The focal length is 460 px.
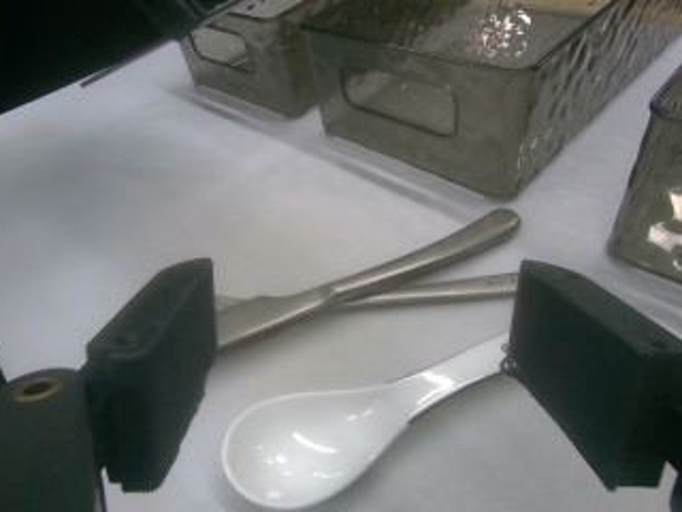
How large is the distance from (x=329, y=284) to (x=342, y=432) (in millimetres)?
71

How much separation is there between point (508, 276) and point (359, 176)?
0.118 m

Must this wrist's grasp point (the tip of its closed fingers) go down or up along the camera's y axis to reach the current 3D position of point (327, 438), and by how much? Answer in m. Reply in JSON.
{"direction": "down", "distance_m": 0.060}

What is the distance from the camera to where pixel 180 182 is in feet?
1.061

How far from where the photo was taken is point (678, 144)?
0.172 metres

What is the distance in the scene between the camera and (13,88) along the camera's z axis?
1001 millimetres

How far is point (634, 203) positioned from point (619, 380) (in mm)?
156

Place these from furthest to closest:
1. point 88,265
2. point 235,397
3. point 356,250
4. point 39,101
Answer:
point 39,101 → point 88,265 → point 356,250 → point 235,397

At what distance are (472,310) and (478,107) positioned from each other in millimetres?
99

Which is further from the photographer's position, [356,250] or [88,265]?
[88,265]

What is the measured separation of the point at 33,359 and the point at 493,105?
26.4cm

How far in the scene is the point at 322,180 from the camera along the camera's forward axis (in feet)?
0.986

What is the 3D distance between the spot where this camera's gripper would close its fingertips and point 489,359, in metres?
0.096

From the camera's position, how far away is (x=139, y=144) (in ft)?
1.216

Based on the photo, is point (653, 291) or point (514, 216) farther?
point (514, 216)

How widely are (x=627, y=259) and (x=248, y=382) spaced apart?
0.182 m

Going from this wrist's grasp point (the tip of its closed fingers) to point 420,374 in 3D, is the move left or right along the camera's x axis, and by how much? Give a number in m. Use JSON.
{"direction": "right", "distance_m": 0.027}

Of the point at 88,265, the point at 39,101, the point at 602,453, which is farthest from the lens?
the point at 39,101

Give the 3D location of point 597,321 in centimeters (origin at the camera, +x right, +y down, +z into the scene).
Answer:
(4.2, 1.1, 7.8)

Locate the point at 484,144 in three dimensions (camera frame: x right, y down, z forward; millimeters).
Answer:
(74, -57, 241)

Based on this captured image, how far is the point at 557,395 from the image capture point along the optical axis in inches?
3.51

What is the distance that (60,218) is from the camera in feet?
1.029

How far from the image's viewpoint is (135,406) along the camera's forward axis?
0.214ft

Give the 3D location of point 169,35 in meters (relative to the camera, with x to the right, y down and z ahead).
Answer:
(-0.109, -0.140, 0.288)

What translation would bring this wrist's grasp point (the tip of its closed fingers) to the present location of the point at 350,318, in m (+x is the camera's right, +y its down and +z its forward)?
(0.001, 0.021, 0.109)

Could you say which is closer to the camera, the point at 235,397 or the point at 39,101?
the point at 235,397

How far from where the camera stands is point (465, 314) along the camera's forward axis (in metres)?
0.215
